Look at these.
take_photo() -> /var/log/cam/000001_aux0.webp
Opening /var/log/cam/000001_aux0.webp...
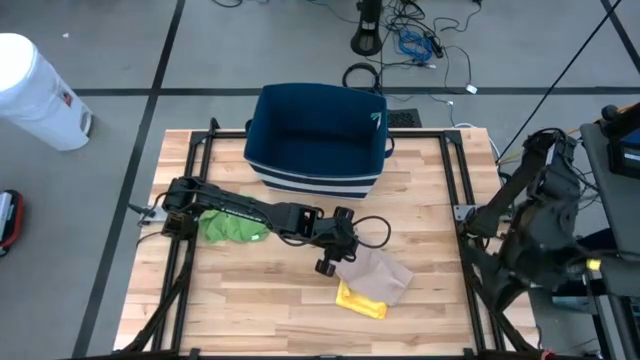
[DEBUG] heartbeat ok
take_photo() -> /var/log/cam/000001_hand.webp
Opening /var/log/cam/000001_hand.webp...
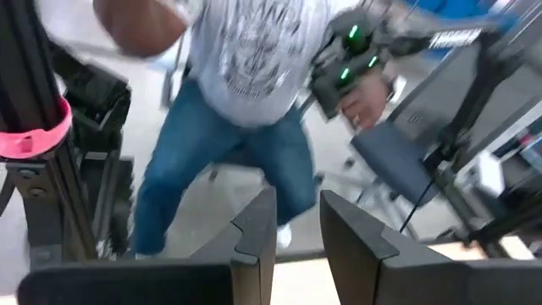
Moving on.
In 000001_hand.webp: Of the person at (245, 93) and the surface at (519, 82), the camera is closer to the person at (245, 93).
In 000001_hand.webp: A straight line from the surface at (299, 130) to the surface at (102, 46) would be 1779mm long.
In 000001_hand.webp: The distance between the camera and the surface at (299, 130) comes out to 1050mm.
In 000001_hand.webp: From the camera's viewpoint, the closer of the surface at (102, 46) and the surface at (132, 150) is the surface at (132, 150).
